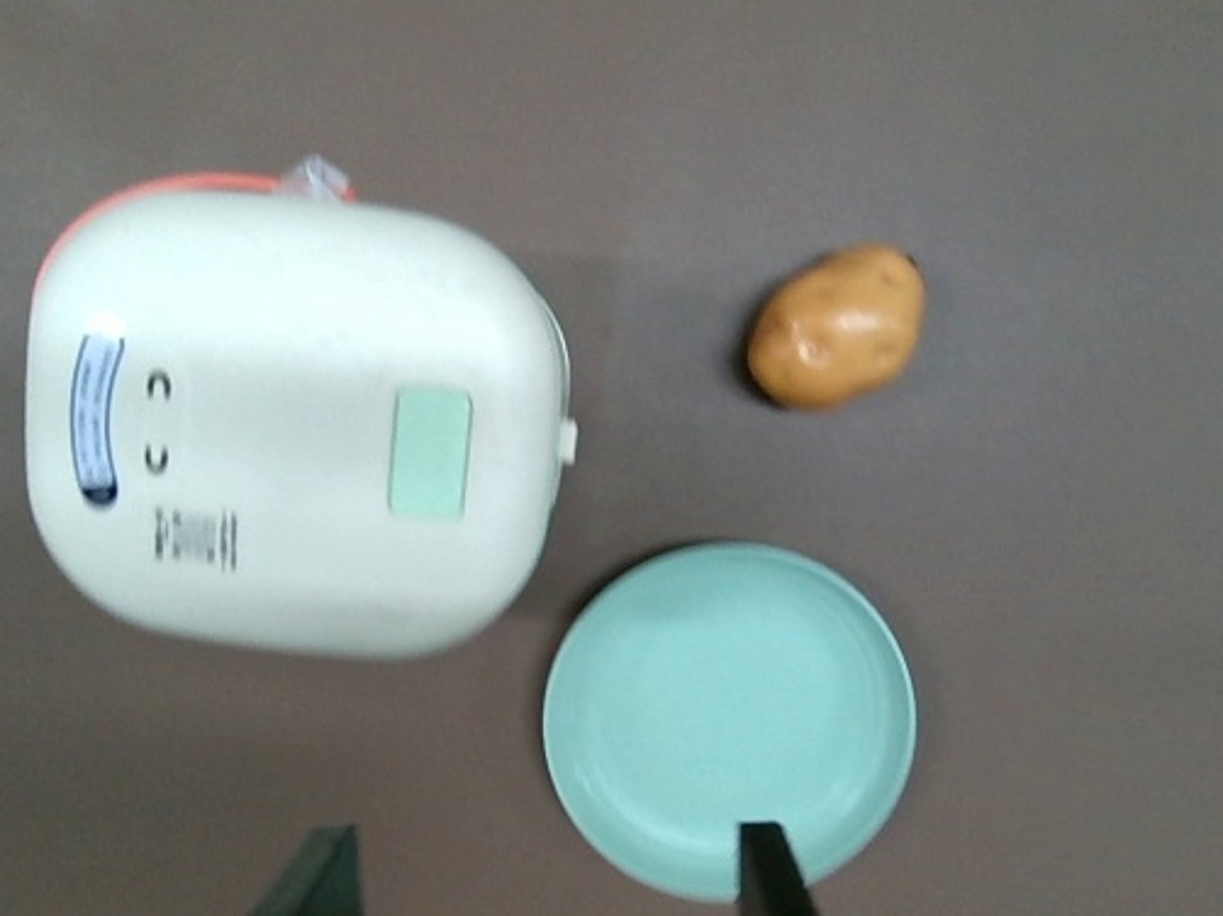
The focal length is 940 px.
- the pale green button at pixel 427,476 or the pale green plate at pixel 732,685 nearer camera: pale green button
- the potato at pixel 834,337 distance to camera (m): 0.438
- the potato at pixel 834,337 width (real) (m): 0.091
